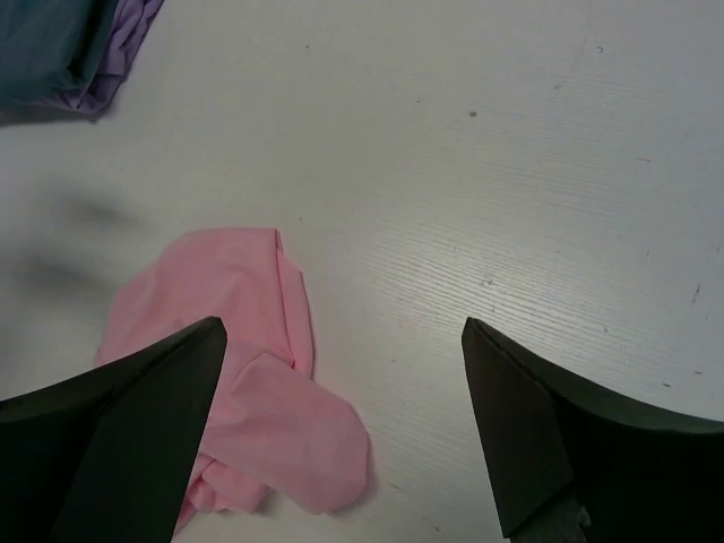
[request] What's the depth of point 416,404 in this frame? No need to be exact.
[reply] approximately 35 cm
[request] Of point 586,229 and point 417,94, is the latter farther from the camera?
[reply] yes
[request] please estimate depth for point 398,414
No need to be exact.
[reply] approximately 36 cm
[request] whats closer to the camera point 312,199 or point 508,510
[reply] point 508,510
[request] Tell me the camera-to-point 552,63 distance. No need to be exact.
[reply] approximately 39 cm
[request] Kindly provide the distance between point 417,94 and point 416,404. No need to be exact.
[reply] approximately 29 cm
